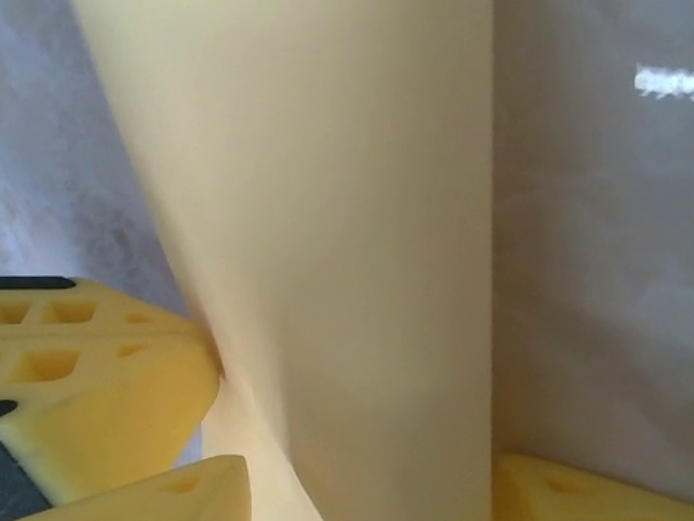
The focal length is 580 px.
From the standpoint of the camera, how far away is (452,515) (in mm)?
89

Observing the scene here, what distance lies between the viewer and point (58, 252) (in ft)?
0.67

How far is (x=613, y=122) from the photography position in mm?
66

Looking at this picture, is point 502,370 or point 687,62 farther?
point 502,370

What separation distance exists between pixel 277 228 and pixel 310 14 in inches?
1.33

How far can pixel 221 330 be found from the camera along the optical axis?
0.408 ft

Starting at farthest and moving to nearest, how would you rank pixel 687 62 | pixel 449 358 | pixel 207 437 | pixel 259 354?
pixel 207 437, pixel 259 354, pixel 449 358, pixel 687 62

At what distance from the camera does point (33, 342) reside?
10.9cm

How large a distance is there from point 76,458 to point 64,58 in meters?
0.12

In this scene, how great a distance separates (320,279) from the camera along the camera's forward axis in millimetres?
91

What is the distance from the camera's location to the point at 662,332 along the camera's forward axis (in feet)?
0.22

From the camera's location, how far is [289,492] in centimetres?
12.1

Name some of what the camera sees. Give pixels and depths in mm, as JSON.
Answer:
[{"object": "curled sheet", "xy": [342, 197], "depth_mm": 85}]

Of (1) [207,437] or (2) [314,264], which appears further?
(1) [207,437]

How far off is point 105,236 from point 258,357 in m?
0.08

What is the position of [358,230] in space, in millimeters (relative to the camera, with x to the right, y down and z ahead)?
(2, -4, 84)

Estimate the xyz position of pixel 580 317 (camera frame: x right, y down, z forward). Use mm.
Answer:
(31, 7, 75)
